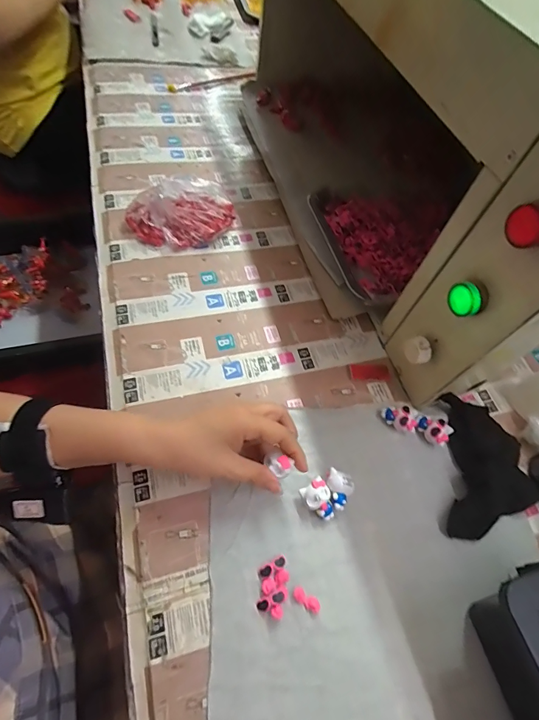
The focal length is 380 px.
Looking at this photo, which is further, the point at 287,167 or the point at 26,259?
the point at 26,259

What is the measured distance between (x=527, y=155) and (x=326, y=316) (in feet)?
0.825

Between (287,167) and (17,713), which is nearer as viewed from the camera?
(17,713)

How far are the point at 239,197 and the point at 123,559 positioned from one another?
472mm

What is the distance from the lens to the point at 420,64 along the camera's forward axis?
32.5cm

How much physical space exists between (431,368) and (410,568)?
18.6 cm

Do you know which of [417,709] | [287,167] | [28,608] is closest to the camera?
[417,709]

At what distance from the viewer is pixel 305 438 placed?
1.245 ft

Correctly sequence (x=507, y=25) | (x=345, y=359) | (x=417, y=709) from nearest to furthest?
(x=507, y=25)
(x=417, y=709)
(x=345, y=359)

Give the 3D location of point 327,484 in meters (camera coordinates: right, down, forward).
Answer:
(0.053, 0.114, 0.347)

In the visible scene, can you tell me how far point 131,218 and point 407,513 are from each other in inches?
18.10

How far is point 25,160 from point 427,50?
0.871 m

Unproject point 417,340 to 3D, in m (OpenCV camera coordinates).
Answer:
(0.142, -0.018, 0.363)

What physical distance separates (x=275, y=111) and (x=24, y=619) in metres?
0.739

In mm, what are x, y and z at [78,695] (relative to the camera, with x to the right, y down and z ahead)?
(-169, 296, 334)

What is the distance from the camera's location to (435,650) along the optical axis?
30.5 centimetres

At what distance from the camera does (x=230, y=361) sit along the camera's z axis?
41.5cm

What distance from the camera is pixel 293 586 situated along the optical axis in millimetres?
313

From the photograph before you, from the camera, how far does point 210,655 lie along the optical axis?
0.941ft

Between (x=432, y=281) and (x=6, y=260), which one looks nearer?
(x=432, y=281)

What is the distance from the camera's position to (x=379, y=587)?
32.4 centimetres

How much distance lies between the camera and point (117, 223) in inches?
19.27

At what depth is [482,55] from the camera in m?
0.268
